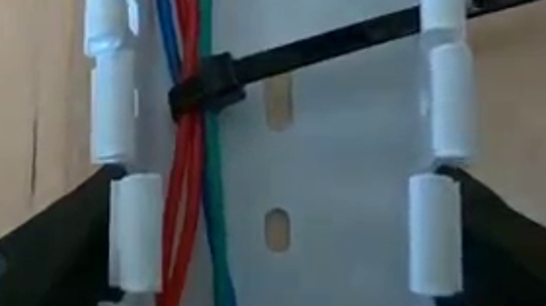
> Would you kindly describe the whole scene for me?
A bundle of red, blue and green wires runs along a white channel with oblong slots, which rests on a light wooden surface. A black cable tie is looped around the wires, with its long tail stretching towards the upper right. White segmented gripper fingers with dark parts behind them are visible on the left and right.
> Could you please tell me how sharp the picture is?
Somewhat soft and blurry.
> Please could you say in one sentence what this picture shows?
It shows a close view between two white gripper fingers of coloured wires held by a black cable tie over a white slotted channel.
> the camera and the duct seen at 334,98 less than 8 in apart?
yes
